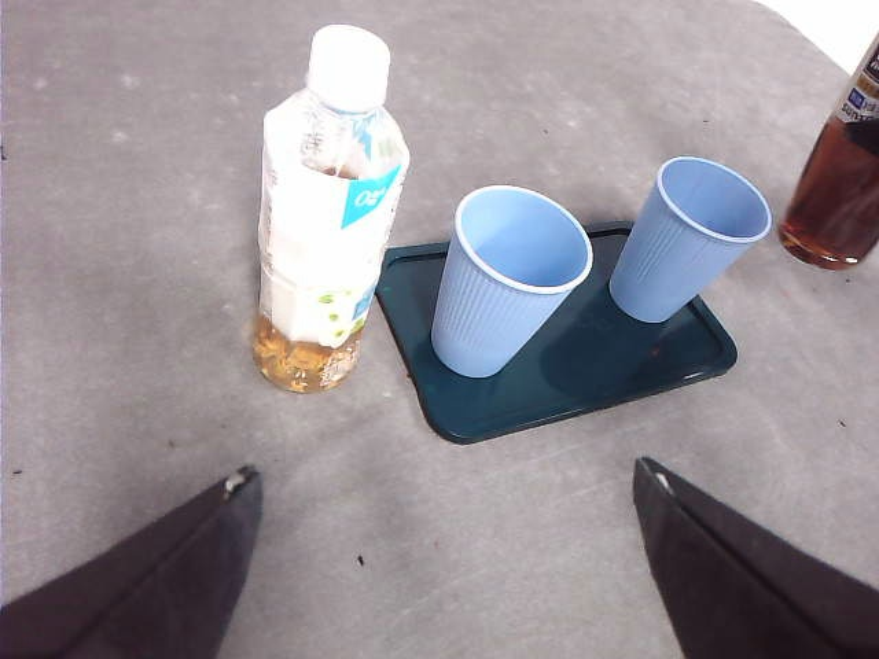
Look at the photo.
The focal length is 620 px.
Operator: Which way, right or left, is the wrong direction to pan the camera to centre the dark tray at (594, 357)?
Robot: left
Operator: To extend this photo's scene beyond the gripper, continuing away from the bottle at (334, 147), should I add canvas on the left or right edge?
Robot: right
